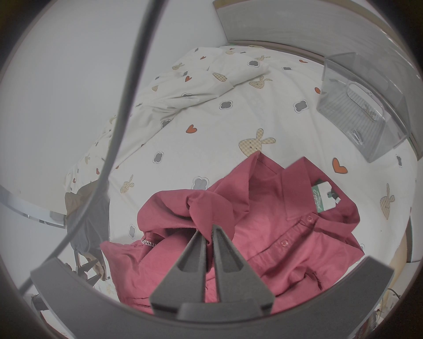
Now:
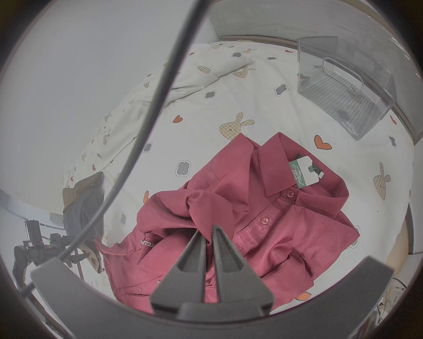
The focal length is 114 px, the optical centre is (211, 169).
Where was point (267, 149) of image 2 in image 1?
[290, 173]
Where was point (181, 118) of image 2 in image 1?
[195, 129]
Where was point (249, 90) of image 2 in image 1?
[267, 104]
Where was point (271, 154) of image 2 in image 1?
[294, 179]
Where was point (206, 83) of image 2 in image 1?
[221, 92]
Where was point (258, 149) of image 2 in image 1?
[282, 172]
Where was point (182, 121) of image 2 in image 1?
[197, 132]
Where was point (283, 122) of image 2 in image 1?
[303, 143]
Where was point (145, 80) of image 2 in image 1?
[153, 82]
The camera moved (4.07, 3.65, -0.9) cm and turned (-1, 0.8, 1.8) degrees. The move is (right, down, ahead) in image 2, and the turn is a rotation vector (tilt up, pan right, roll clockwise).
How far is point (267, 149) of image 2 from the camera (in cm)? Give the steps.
In image 1: (290, 173)
Lens distortion: too large to triangulate
Depth by eye ≈ 19.0 cm
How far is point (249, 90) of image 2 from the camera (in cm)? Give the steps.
In image 1: (267, 104)
Lens distortion: too large to triangulate
Depth by eye ≈ 29.1 cm
